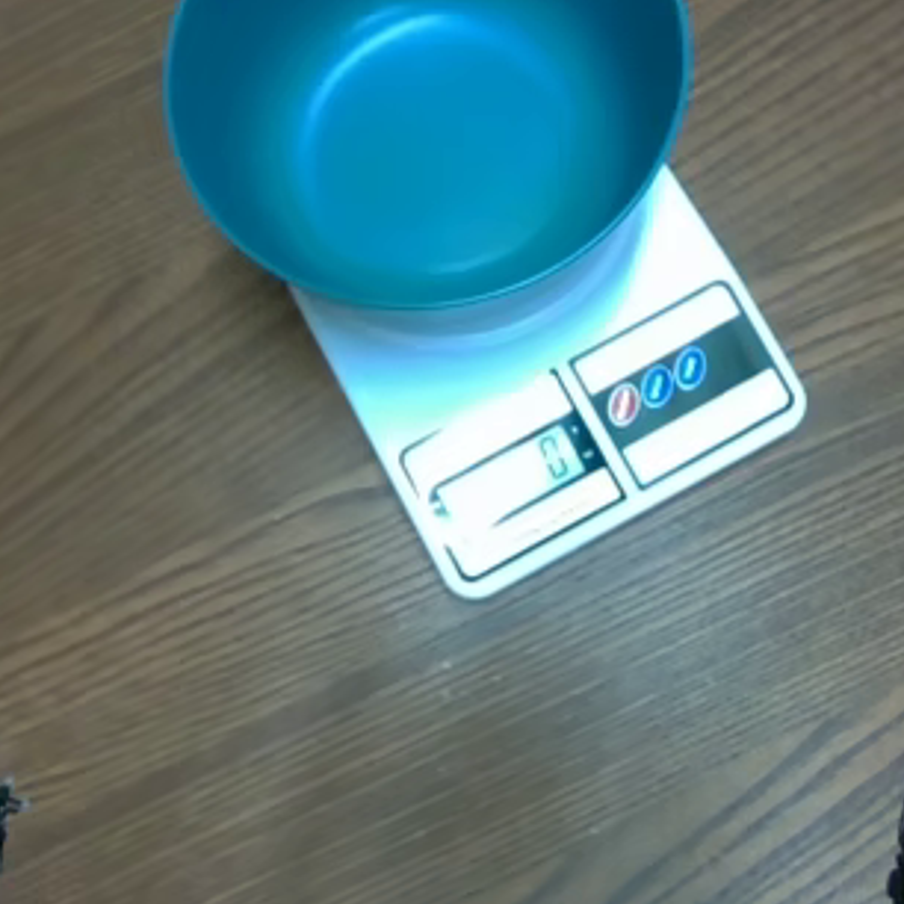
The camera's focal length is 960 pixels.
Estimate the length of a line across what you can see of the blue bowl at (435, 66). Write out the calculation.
Actual span ≈ 16.4 cm
Opposite edges: (169, 113), (680, 113)
Span in pixels = 680 - 169 = 511 px
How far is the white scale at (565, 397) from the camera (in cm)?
36.4
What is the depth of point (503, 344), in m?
0.362
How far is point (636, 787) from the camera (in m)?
0.350
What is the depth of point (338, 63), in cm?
36.6
